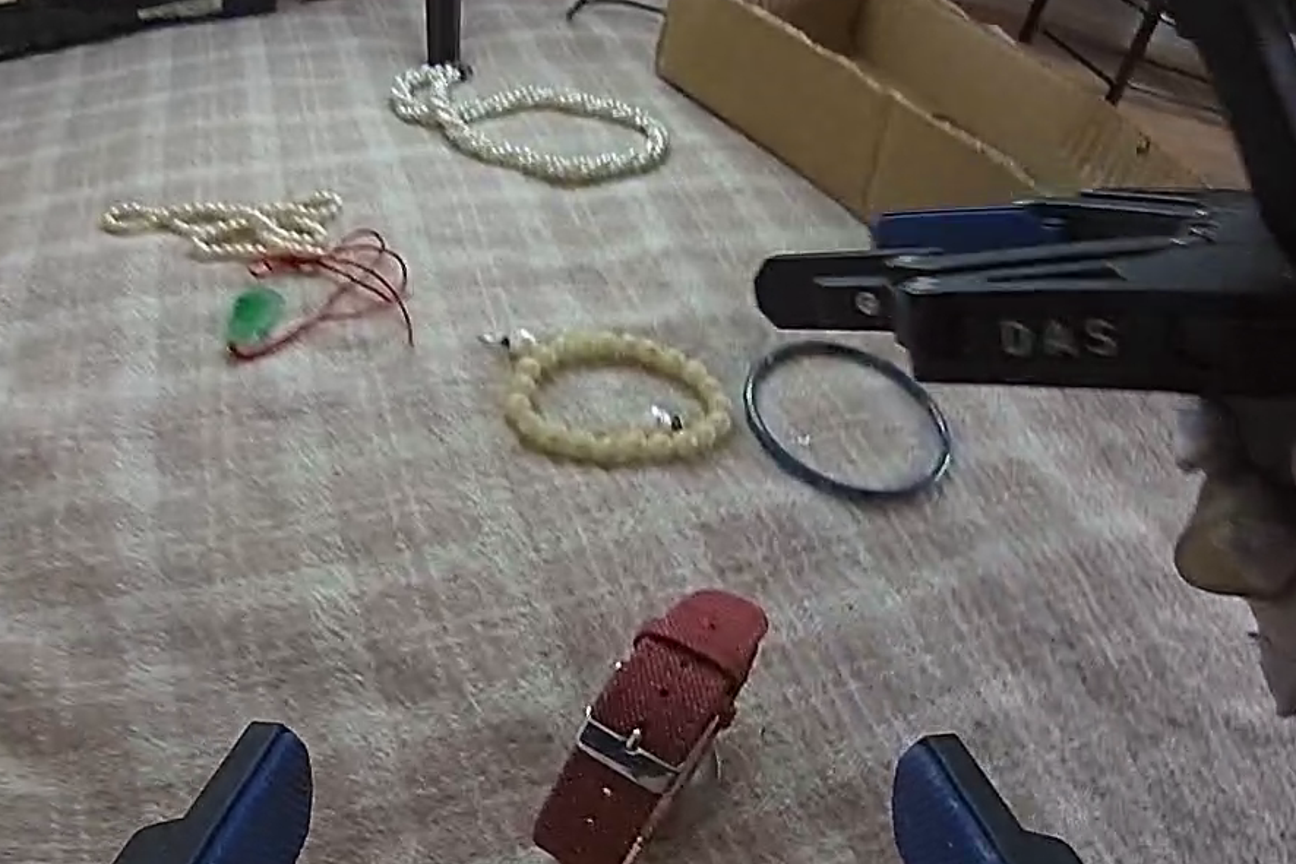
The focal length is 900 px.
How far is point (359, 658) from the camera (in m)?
0.202
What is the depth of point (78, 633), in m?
0.190
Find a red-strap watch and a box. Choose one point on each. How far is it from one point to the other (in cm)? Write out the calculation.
Red-strap watch: pixel (666, 699), depth ≈ 15.4 cm
Box: pixel (862, 78), depth ≈ 32.0 cm
Difference across the image ≈ 22.4 cm
Depth difference = 32.0 − 15.4 = 16.6 cm
Distance = √(difference across the image² + depth difference²) = √(22.4² + 16.6²) = 27.9 cm
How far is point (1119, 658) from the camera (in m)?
0.238
